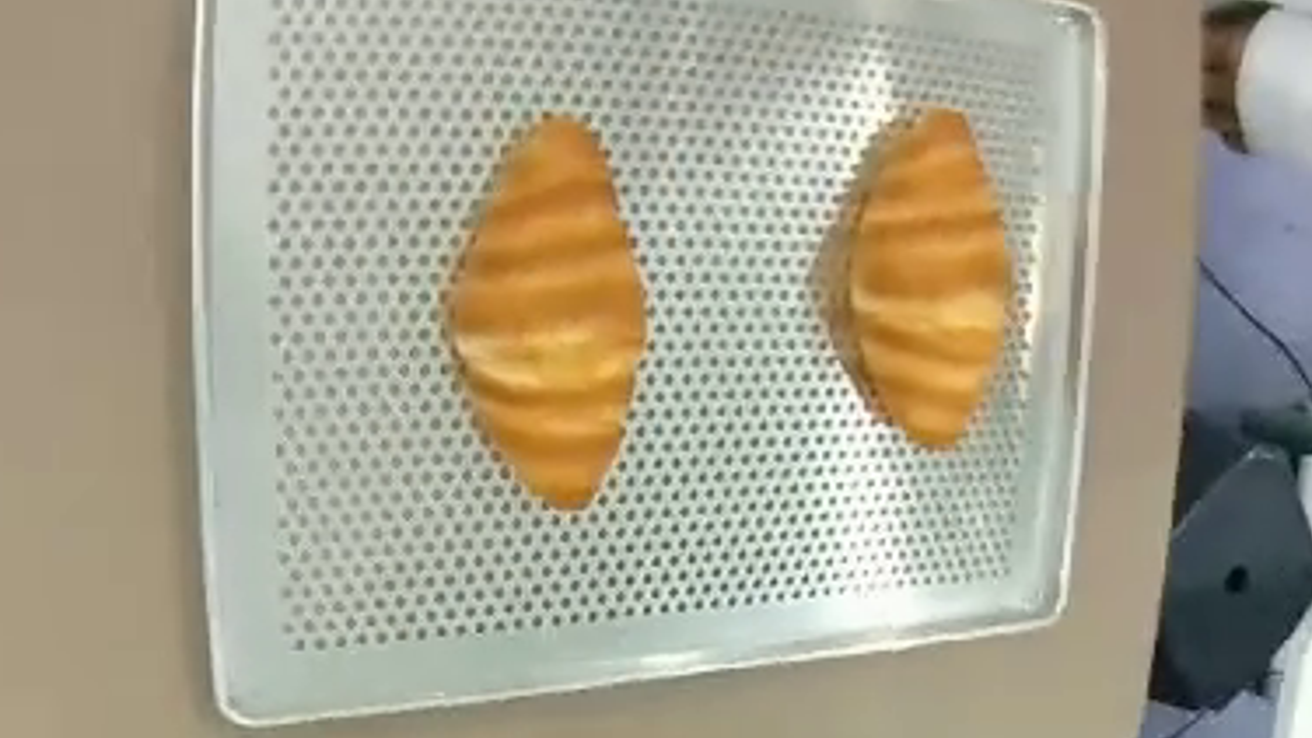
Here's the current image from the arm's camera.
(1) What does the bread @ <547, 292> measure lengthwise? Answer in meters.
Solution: Around 0.133 meters, longest side.
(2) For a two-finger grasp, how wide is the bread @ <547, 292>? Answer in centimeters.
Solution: Best guess: 7.0 centimeters.
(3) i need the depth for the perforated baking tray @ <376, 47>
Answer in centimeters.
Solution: Its depth is about 43.9 centimeters.
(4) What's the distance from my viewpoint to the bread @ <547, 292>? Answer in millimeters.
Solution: That's 444 millimeters.
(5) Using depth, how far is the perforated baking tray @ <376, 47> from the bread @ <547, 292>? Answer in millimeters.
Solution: Looks like 116 millimeters.
